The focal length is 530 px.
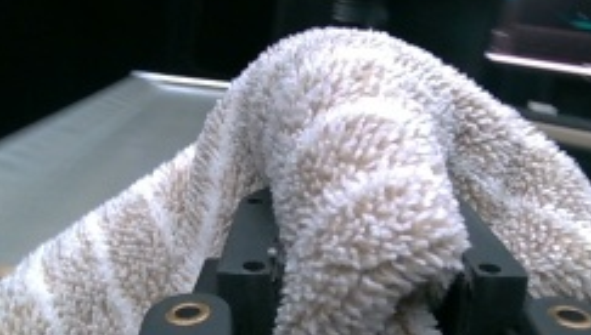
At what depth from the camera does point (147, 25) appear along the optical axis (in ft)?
5.035

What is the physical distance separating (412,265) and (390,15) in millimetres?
2111

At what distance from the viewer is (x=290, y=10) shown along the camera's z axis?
1528mm

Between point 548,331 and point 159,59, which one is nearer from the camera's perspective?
point 548,331

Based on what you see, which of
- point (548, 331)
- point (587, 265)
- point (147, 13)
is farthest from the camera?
point (147, 13)

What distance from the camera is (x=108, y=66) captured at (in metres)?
1.523

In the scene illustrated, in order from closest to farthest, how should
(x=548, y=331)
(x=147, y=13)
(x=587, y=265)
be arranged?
(x=548, y=331) → (x=587, y=265) → (x=147, y=13)

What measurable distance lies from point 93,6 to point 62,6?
3.41 inches

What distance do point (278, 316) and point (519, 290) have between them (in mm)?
35

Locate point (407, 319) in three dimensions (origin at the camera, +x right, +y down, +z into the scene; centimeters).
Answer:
(1.7, 2.3, 7.9)

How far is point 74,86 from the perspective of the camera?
4.773ft

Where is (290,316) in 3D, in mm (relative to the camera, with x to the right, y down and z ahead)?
(-1, 22, 75)

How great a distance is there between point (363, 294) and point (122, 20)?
1574 millimetres

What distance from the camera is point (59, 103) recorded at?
1430 mm

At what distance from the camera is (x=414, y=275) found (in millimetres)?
73

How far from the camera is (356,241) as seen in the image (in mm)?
74

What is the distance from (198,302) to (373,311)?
2.5 centimetres

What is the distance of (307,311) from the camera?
0.074 m

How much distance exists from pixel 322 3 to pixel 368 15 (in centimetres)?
54.9

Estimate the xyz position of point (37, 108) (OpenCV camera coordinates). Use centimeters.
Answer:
(-66.2, -15.1, 138.3)

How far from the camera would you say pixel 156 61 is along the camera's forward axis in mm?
1571

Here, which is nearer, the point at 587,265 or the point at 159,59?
the point at 587,265
